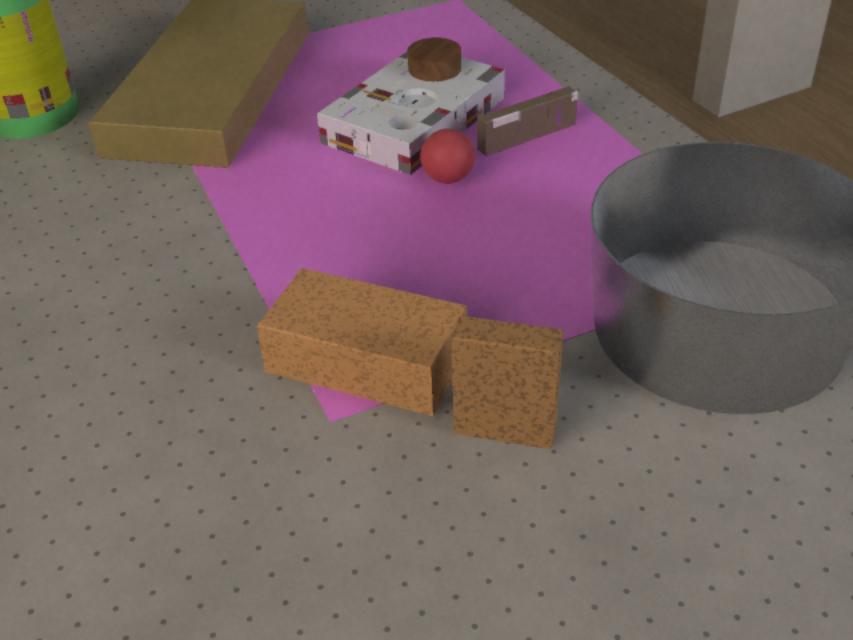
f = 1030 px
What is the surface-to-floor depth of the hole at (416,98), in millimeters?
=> 5
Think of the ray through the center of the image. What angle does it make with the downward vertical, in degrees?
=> 49
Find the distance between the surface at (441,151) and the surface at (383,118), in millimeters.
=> 63
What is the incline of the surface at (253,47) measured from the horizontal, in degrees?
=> 0
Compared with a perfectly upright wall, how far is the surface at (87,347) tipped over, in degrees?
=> 90
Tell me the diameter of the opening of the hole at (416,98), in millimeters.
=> 26
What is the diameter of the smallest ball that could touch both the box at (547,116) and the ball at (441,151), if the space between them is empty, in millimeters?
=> 18
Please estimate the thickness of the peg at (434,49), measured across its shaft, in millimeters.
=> 37
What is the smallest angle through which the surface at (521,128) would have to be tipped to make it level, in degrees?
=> 90
